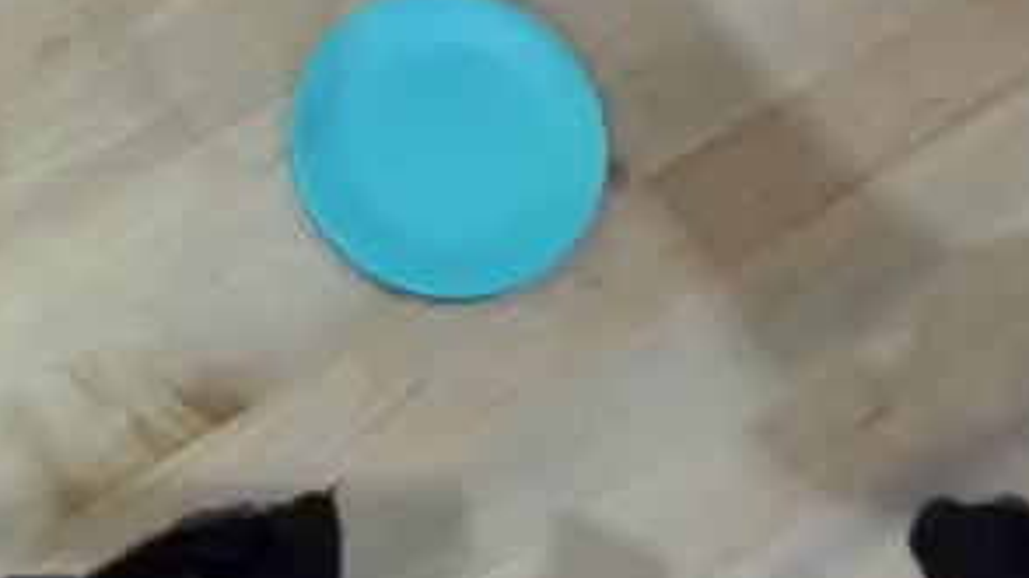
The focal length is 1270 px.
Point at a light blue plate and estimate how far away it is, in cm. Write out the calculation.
Pixel: (446, 127)
Opposite edges: (292, 143), (607, 143)
Size in pixels = 607 - 292 = 315 px
Physical size: about 11.4 cm
Distance = focal length * physical size / size in pixels = 1270 * 11.4 / 315 = 46.0 cm
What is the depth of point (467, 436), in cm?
45.1
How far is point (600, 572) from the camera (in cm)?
45.0
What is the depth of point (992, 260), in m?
0.484
